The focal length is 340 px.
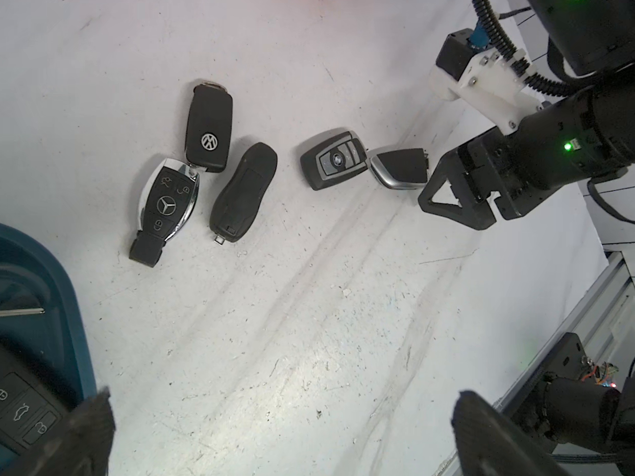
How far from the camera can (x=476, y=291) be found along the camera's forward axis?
414mm

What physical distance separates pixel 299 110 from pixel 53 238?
0.218 m

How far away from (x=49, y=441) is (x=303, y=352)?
8.97 inches

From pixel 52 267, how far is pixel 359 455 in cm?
27.4

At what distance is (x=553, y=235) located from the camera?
20.24 inches

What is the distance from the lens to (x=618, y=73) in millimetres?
219

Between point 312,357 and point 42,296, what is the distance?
19.9cm

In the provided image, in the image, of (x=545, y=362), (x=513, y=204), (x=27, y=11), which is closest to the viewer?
(x=27, y=11)

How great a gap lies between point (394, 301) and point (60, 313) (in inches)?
10.82

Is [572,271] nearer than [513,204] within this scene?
No

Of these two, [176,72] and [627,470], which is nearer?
[176,72]

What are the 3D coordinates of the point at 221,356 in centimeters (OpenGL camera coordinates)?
(-7.1, -8.2, -25.3)

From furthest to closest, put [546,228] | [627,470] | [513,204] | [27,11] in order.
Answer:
[546,228] > [627,470] > [513,204] > [27,11]

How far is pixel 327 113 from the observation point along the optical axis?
327 millimetres

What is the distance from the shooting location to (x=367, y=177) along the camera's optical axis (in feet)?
1.135

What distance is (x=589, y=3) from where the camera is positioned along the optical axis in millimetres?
194

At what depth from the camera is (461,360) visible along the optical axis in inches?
15.30

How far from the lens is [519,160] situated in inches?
10.96

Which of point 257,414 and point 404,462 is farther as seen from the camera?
point 404,462

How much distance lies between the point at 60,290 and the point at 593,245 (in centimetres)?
67.5

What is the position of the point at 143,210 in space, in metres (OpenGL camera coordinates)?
(-0.117, 0.017, -0.218)

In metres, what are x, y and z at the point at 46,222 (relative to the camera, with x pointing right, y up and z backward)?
(-0.172, 0.009, -0.198)

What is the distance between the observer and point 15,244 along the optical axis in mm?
144
